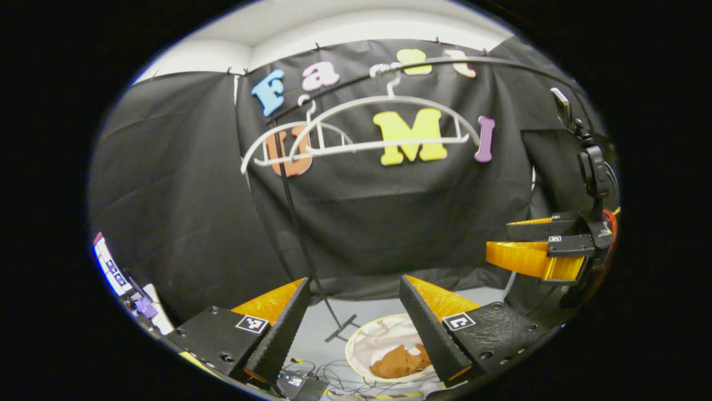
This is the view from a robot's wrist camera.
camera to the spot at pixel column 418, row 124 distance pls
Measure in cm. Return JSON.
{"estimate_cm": 72.6}
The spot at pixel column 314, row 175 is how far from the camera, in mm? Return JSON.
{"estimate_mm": 874}
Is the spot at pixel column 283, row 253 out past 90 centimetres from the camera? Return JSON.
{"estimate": true}
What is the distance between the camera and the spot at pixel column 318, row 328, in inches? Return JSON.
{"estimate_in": 36.8}
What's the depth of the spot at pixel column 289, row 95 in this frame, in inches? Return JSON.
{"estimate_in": 29.4}
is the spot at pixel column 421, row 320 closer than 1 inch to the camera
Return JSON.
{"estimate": false}
